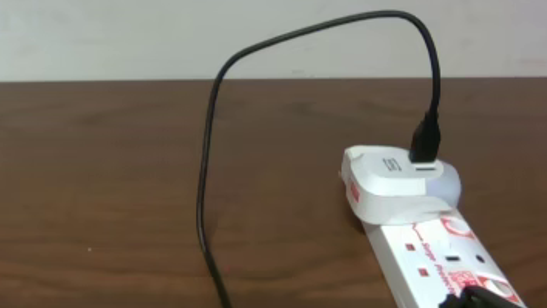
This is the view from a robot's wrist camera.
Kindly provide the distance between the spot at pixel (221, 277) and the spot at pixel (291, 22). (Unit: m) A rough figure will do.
roughly 0.36 metres
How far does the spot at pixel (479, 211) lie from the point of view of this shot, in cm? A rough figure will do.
roughly 42 centimetres
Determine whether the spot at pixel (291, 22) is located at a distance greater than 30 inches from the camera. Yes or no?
no
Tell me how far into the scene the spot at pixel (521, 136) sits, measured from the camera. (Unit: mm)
roughly 530 millimetres
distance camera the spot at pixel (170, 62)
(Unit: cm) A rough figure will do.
roughly 60 centimetres
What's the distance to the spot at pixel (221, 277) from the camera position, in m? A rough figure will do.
roughly 0.33 metres
